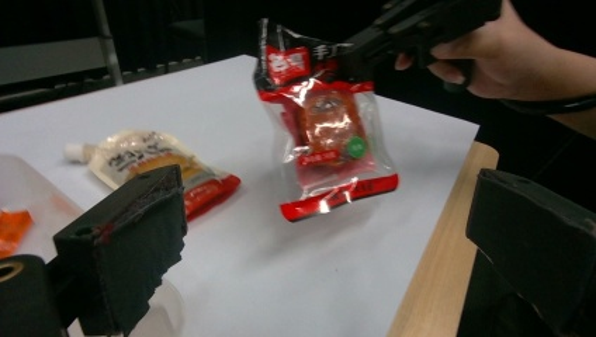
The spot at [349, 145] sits 23.5 cm from the camera.
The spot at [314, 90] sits 23.3 cm from the camera.
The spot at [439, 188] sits 34.2 cm from the camera.
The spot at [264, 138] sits 39.6 cm from the camera.
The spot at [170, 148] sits 33.7 cm from the camera.
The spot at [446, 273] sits 26.9 cm from the camera.
